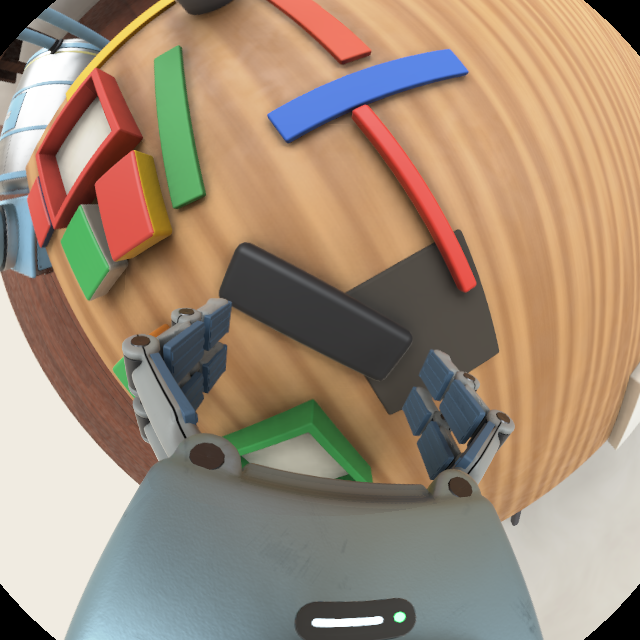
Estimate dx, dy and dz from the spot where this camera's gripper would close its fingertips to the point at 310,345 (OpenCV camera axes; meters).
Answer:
(-0.010, -0.006, 0.037)

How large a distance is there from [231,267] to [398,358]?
141mm

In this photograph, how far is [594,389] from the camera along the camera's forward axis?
22.7cm

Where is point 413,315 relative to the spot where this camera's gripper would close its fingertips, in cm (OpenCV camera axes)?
(7.2, -2.9, 4.4)

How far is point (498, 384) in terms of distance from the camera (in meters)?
0.218

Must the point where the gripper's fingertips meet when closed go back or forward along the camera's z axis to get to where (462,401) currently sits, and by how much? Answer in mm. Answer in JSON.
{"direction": "back", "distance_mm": 49}

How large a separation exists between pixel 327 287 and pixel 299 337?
0.042 m

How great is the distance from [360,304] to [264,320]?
0.230ft

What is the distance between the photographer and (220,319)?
122 millimetres

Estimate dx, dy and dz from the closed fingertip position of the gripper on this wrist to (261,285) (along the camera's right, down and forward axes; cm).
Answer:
(-4.4, -4.9, 2.2)

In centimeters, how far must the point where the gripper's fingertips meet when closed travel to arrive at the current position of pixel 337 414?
10.8

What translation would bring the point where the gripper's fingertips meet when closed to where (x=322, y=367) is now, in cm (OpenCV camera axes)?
(-0.1, 1.6, 6.6)

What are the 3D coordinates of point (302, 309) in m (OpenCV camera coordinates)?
(-0.012, -0.007, 0.174)

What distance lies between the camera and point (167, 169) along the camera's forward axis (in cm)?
14.9

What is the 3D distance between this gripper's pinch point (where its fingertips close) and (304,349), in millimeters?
62

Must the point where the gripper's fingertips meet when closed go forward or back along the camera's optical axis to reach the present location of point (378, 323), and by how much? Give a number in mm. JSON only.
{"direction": "forward", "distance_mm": 28}

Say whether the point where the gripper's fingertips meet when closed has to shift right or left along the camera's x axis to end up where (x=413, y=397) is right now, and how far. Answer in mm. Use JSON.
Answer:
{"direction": "right", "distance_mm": 56}

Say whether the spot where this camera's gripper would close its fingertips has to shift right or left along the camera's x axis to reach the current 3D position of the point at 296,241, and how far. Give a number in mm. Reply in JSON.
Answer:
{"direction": "left", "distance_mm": 20}

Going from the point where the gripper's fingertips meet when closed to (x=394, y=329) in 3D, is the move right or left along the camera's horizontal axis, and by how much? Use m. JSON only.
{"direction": "right", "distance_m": 0.051}

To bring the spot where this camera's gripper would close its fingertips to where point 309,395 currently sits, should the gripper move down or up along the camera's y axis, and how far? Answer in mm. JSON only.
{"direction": "down", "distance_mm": 45}
